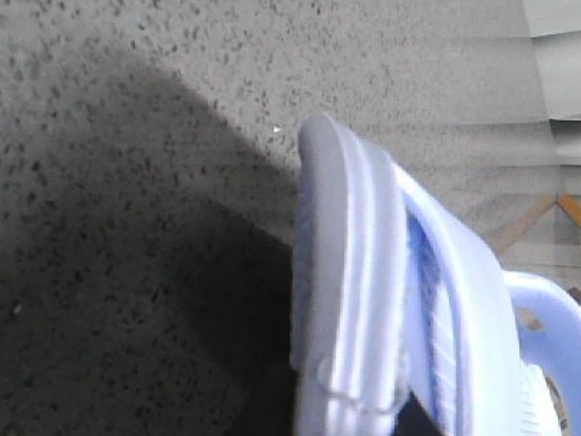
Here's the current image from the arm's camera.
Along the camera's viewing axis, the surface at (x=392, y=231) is 103 mm out.
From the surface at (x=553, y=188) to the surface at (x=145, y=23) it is 789 mm.
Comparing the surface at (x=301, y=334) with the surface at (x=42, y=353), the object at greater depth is the surface at (x=42, y=353).
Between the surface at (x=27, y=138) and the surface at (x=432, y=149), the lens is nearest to the surface at (x=27, y=138).
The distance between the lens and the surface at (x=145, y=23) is 174 mm.
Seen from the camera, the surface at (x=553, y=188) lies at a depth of 873 mm.
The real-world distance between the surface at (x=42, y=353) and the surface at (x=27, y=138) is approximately 44 mm.
